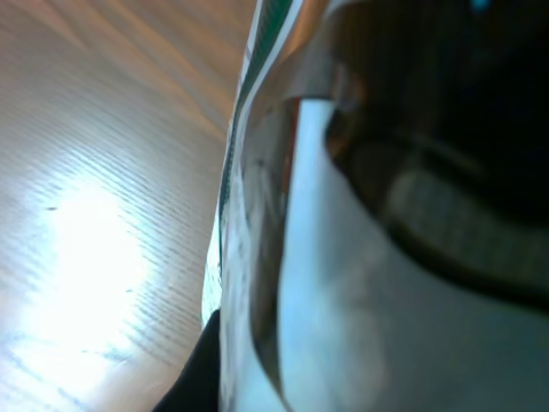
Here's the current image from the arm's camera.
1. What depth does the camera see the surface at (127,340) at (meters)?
around 0.272 m
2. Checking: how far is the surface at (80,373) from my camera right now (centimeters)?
around 27.7 cm
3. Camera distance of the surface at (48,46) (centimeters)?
around 21.5 cm
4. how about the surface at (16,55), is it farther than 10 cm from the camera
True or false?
true
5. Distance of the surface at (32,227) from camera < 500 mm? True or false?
true
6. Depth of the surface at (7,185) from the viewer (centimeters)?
around 23.6 cm
